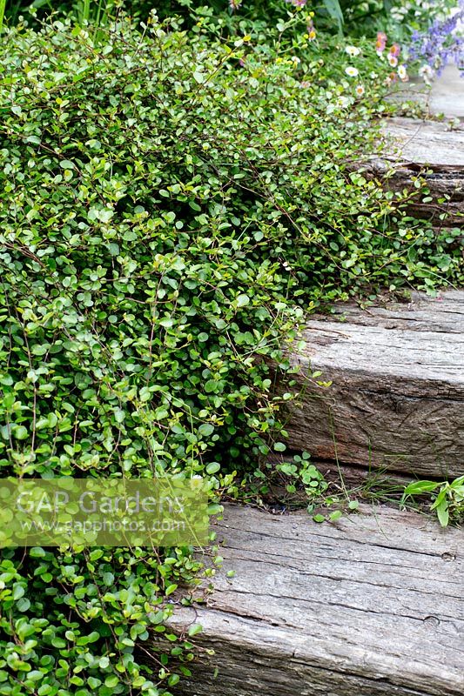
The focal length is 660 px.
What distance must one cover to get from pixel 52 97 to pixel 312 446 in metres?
1.33

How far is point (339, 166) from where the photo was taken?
232 centimetres

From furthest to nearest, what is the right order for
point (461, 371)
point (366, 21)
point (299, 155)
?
point (366, 21)
point (299, 155)
point (461, 371)

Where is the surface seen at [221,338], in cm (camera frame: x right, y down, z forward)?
(-3, -3, 185)

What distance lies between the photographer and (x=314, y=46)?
318cm

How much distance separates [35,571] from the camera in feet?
4.60

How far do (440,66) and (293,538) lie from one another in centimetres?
286

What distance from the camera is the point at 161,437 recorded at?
1688 millimetres

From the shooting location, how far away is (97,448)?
60.1 inches

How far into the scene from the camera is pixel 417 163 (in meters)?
2.52

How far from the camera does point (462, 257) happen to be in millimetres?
2484

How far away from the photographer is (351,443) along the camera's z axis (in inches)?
78.0

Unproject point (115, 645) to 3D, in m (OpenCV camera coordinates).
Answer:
(-0.25, 0.64, 1.43)

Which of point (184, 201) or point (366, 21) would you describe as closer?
point (184, 201)

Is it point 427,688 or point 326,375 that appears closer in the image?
point 427,688

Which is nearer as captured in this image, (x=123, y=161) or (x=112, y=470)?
(x=112, y=470)

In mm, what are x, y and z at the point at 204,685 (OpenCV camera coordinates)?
(-65, 782, 1539)

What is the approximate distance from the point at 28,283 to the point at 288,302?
32.2 inches

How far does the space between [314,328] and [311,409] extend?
0.30 metres

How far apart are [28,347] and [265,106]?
131cm

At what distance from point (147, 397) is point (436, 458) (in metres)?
0.91

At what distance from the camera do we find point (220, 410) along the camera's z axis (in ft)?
6.28

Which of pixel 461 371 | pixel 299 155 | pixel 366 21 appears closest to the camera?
pixel 461 371
